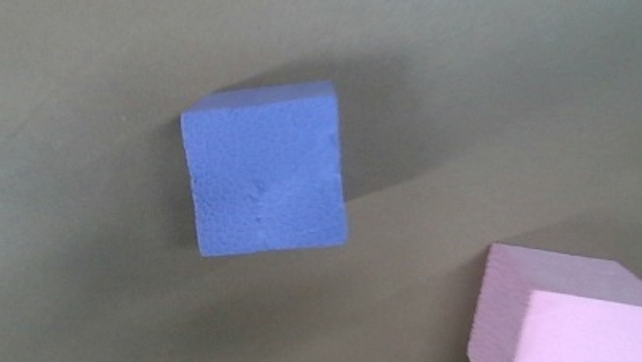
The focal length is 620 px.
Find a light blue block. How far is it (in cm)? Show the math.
Pixel: (260, 145)
Edges: (191, 177), (339, 162)
Size in pixels = √((339 - 191)² + (177 - 162)²) = 149 px
Actual size ≈ 5.6 cm
Depth = focal length × actual size / size in pixels = 620 × 5.6 / 149 = 23.3 cm
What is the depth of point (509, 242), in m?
0.298
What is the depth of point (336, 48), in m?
0.281
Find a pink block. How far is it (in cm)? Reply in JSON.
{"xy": [574, 340], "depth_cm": 24.5}
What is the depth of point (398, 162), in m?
0.292
